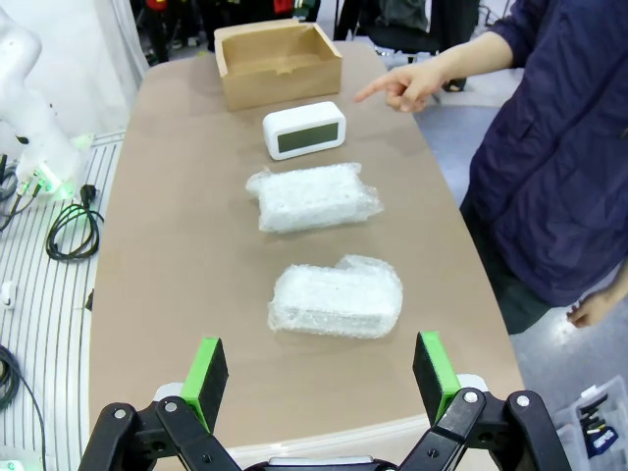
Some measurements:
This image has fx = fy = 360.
Operator: Roughly how far is pixel 437,48 from the open cardboard box at pixel 277,61 in the actual scene, in millimetres? A rough figure will do. Leave out the unit.
Robot: 1611
Operator: What's the z-distance of the unwrapped clock at pixel 302,130 from the camera, in millimetres? A rough figure will do. Leave out the unit.
Robot: 572
Operator: Is the open cardboard box at pixel 277,61 farther from the camera than pixel 40,60, or is it the other way around?
Robot: pixel 40,60
Operator: I want to know how far pixel 158,45 is from the camera. [millimetres] A rough figure will do. Leave out the unit.
Robot: 1813
Operator: Is pixel 437,48 in excess of 3000 mm from the lens? Reply YES or NO.
Robot: NO
Operator: how far away is pixel 266,233 from the unwrapped clock at pixel 302,130
[millimetres] A rough figure will do. Leave out the unit.
Robot: 182
Operator: How much farther than pixel 266,233 is pixel 70,283 from the camera, in millimetres? A rough figure will do. Leave out the unit.
Robot: 87
Operator: How much distance separates the camera from pixel 51,208, in millimetres? A rough figure will do. Leave out the unit.
Robot: 718
